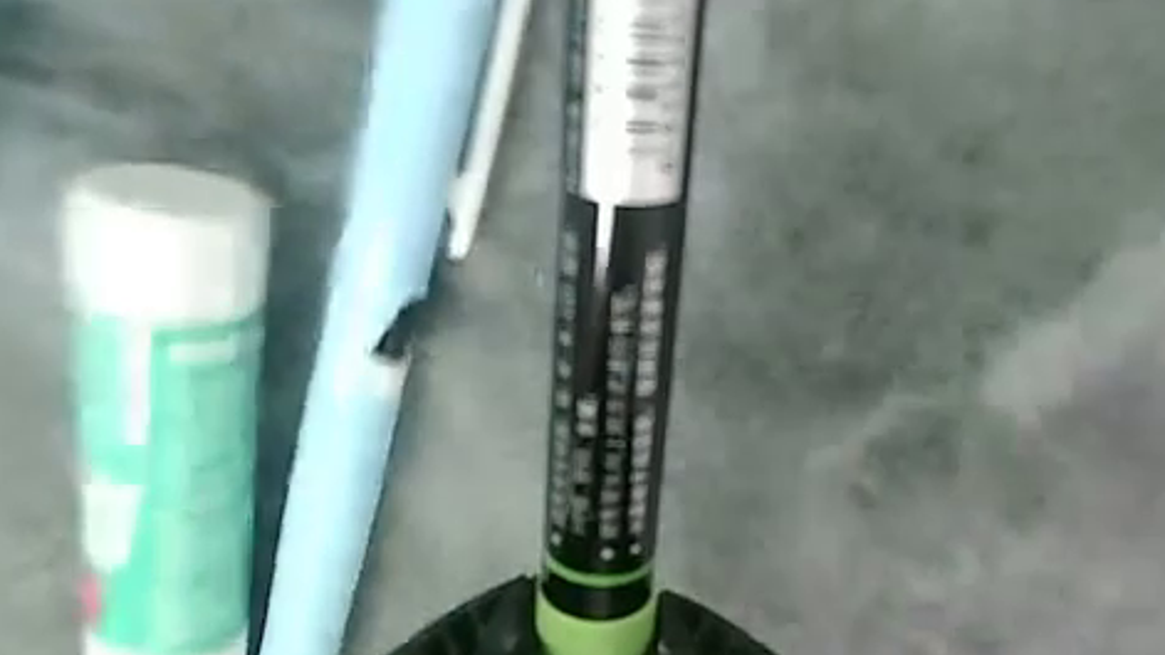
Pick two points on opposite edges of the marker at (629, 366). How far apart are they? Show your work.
Physical size ≈ 1.1 cm
Endpoints: (555, 361), (671, 370)
Size in the image = √((671 − 555)² + (370 − 361)²) = 116 px
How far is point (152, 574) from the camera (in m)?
0.140
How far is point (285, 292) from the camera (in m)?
0.143
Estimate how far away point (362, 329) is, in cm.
13.4
